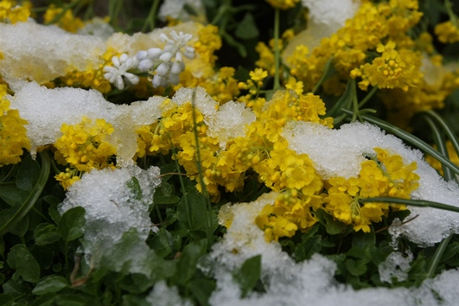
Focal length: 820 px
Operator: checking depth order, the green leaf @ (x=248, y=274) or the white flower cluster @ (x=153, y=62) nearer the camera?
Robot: the green leaf
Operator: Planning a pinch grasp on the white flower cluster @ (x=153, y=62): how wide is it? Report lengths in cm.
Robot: 1.9 centimetres
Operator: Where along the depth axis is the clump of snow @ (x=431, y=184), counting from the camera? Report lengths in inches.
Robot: 14.3 inches
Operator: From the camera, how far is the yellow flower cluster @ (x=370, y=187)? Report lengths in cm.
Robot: 33.6 centimetres
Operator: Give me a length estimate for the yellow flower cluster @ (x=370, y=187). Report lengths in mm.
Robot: 40 millimetres
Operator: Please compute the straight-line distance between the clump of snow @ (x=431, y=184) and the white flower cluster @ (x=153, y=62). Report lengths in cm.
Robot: 14.4 centimetres
